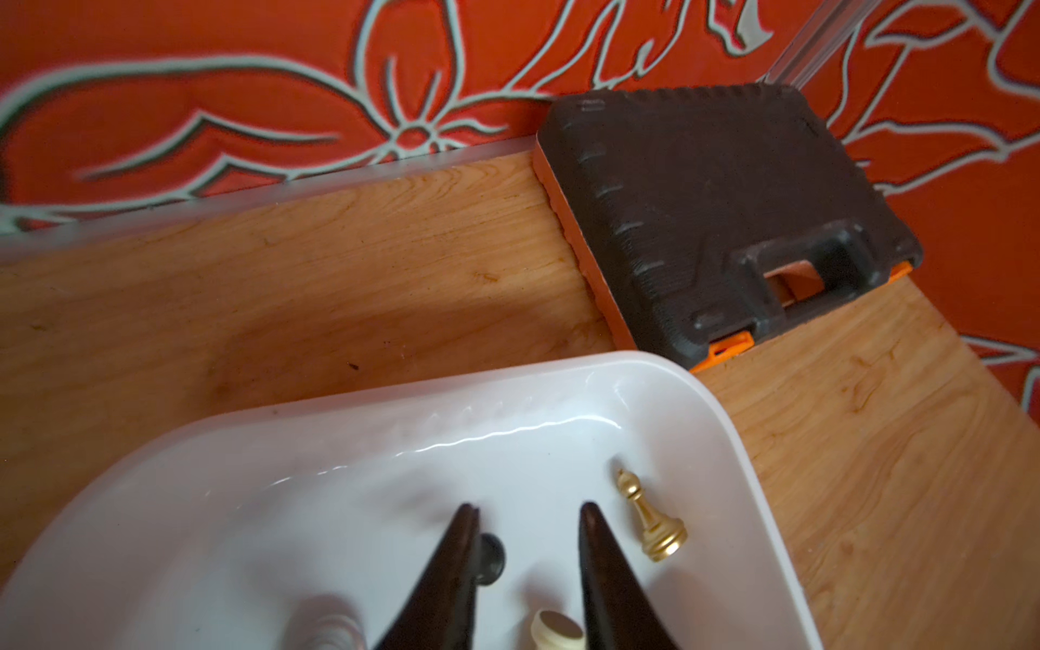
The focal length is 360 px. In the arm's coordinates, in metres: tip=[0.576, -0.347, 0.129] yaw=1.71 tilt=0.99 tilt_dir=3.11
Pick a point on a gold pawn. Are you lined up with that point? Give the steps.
Gold pawn: pixel (662, 529)
Spot straight below the gripper: (475, 522)
Error right in the image ~ 0.092 m
Error up in the image ~ -0.003 m
Image right, in the arm's axes = (cos(yaw), sin(yaw)) = (cos(1.71), sin(1.71)) = (-0.139, 0.990)
Image up, in the arm's axes = (-sin(yaw), cos(yaw)) = (-0.990, -0.139)
Move = error right * image right + error up * image up = 0.092 * (-0.139, 0.990) + (-0.003) * (-0.990, -0.139) = (-0.010, 0.091) m
Target = tip + move = (0.576, -0.347) + (-0.010, 0.091) = (0.566, -0.256) m
Distance to move = sqrt((-0.010)**2 + 0.091**2) = 0.092 m
Lined up (within 0.02 m)? 0.092 >= 0.02, so no
